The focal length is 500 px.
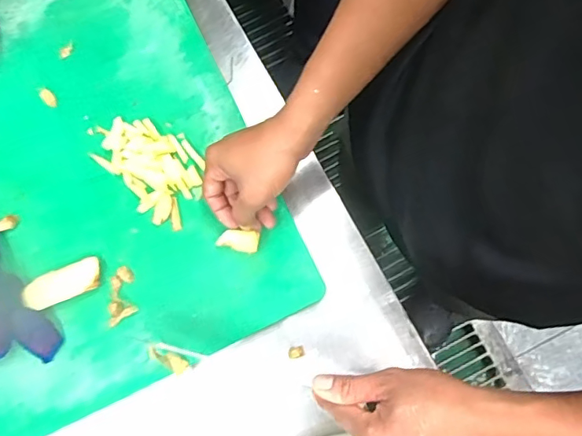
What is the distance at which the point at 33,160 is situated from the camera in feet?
1.612

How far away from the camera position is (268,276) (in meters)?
0.455

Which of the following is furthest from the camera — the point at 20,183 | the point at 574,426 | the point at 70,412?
the point at 20,183

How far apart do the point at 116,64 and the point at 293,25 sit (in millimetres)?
891

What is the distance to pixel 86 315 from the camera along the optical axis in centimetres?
45.5

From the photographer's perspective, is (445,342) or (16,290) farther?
(445,342)

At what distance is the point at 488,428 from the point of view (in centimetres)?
31.1

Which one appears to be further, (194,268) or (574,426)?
(194,268)

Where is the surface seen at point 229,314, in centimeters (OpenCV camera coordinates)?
(-5.5, 8.6, 45.0)

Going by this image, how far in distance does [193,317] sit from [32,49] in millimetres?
317

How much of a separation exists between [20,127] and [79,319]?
0.663ft

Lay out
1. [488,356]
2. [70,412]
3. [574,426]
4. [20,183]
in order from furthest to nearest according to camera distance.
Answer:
[488,356] → [20,183] → [70,412] → [574,426]

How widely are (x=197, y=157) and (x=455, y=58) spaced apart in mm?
267

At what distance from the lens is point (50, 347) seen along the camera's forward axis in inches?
17.66

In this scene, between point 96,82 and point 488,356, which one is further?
point 488,356

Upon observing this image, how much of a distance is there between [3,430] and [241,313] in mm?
225

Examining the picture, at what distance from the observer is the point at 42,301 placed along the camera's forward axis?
45.3cm

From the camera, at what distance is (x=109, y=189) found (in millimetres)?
485

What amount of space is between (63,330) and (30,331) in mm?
28

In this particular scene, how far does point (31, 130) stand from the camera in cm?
50.1

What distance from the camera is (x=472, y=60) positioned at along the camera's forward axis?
0.944 ft

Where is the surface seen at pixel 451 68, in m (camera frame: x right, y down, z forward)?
(0.101, -0.094, 0.314)

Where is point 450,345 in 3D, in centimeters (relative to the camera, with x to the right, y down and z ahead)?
(36.8, 29.3, 115.1)
